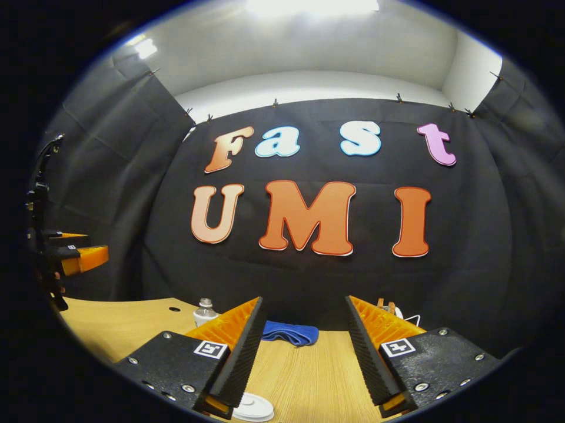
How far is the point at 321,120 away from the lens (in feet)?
2.929

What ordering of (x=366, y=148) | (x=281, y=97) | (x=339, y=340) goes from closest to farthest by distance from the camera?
(x=339, y=340), (x=366, y=148), (x=281, y=97)

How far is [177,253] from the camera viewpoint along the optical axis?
0.864 metres

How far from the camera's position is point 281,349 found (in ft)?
1.558

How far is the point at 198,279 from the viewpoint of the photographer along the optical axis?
31.26 inches

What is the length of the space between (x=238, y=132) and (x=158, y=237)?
0.857 meters

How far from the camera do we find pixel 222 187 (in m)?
0.912

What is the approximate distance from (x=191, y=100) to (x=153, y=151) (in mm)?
933

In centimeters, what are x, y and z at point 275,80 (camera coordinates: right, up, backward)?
(-9.5, 123.0, -118.7)

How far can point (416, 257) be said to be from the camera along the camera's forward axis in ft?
1.784

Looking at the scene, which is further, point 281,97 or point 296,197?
point 281,97

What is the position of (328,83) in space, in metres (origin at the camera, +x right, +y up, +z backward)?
(0.300, 1.078, -1.049)

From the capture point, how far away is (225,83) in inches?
52.20

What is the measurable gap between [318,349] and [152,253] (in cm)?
104.4

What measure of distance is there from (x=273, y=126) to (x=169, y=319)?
47.77 inches

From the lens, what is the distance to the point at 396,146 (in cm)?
69.0

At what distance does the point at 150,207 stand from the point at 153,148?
0.458 metres

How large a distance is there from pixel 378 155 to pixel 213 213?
0.824 m

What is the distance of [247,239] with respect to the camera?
779 mm

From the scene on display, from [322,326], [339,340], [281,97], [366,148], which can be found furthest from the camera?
[281,97]

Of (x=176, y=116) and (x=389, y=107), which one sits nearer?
(x=389, y=107)

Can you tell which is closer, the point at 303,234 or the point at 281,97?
the point at 303,234

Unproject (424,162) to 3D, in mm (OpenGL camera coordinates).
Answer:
(605, 251, -618)
